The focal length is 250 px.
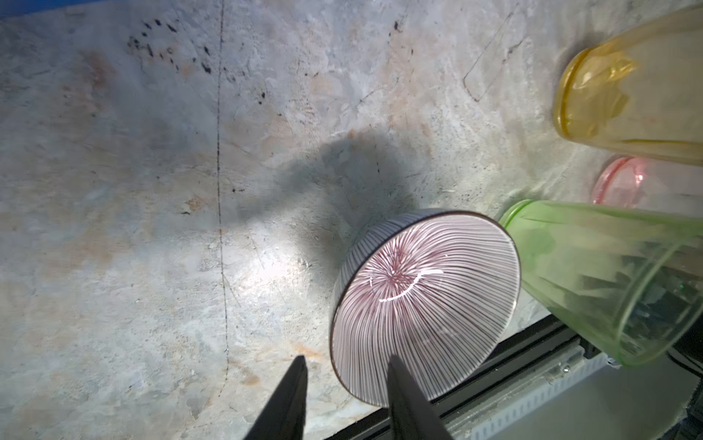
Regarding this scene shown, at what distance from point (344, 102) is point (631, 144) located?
0.175 meters

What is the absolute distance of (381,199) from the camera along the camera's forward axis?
0.163m

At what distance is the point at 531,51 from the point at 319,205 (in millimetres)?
167

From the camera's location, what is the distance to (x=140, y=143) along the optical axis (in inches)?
4.57

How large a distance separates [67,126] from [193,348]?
12.5 centimetres

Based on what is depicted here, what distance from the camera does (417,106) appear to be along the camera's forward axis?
15.1 centimetres

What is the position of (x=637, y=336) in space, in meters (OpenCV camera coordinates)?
(0.154, 0.054, 0.130)

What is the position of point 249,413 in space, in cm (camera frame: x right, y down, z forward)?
(-7.4, 13.1, 18.6)

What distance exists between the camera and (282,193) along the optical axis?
0.469 feet

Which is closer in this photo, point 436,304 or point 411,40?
point 411,40

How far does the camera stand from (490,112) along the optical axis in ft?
0.548

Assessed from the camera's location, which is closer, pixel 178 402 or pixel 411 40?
pixel 411 40

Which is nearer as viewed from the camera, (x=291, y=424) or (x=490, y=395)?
(x=291, y=424)

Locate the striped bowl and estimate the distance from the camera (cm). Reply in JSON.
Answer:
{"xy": [426, 297], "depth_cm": 17.1}

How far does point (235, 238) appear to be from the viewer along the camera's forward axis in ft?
0.470

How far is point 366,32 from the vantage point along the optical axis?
130 mm

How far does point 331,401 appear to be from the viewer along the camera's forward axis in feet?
0.684

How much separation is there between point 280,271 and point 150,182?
0.081m
